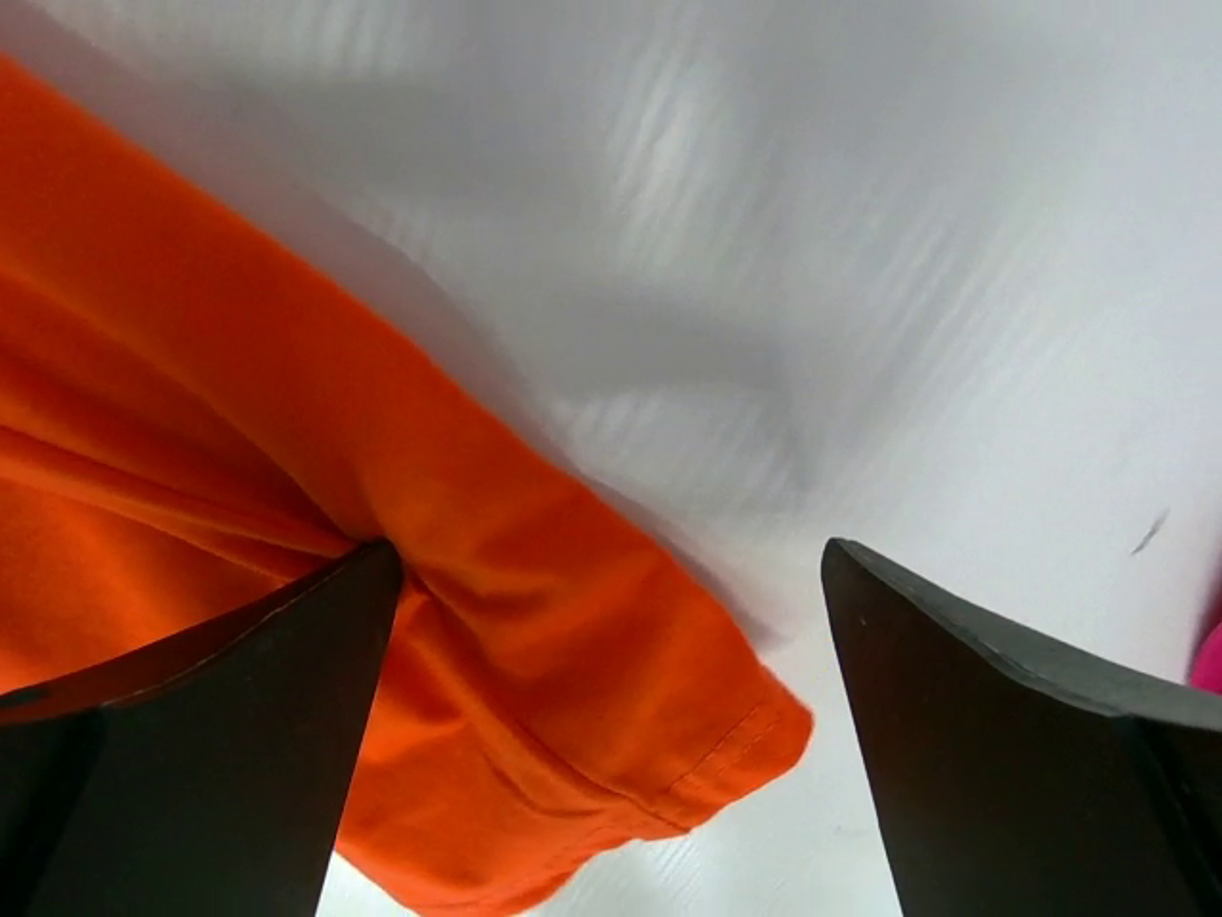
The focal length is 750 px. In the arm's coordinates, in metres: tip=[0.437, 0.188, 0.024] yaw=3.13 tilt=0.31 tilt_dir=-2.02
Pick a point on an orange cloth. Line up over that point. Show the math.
Orange cloth: pixel (214, 421)
Spot straight below the gripper: (606, 556)
Error right in the picture ≈ -0.063 m
Error up in the picture ≈ 0.037 m
Picture right, in the arm's axes = (cos(yaw), sin(yaw)) = (cos(3.13), sin(3.13)) = (-1.000, 0.012)
Picture up, in the arm's axes = (-sin(yaw), cos(yaw)) = (-0.012, -1.000)
Move = error right × picture right + error up × picture up = -0.063 × (-1.000, 0.012) + 0.037 × (-0.012, -1.000) = (0.063, -0.038) m
New position = tip + move = (0.437, 0.188) + (0.063, -0.038) = (0.500, 0.150) m
Length of the move = √(0.063² + (-0.038)²) = 0.074 m
Lined up already (within 0.02 m)? 0.074 ≥ 0.02, so no
